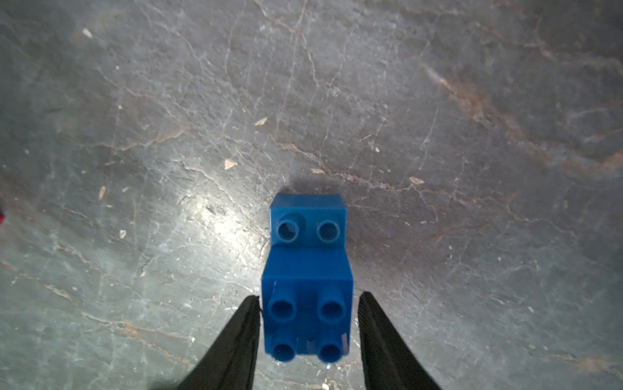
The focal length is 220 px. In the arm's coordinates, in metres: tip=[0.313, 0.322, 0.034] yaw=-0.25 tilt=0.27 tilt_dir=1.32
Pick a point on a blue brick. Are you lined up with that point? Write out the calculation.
Blue brick: pixel (308, 218)
Going straight down, the gripper lands at: (308, 314)
Gap right in the picture ≈ -0.001 m
Gap up in the picture ≈ 0.041 m
Picture right, in the arm's axes = (cos(yaw), sin(yaw)) = (cos(-0.25), sin(-0.25)) = (0.969, -0.247)
Picture up, in the arm's axes = (-sin(yaw), cos(yaw)) = (0.247, 0.969)
Move = gap right · picture right + gap up · picture up = -0.001 · (0.969, -0.247) + 0.041 · (0.247, 0.969) = (0.009, 0.040) m
Goal = tip + move = (0.313, 0.322) + (0.009, 0.040) = (0.322, 0.362) m
Distance to move = √(0.009² + 0.040²) = 0.041 m
Lined up (within 0.02 m)? 0.041 ≥ 0.02, so no
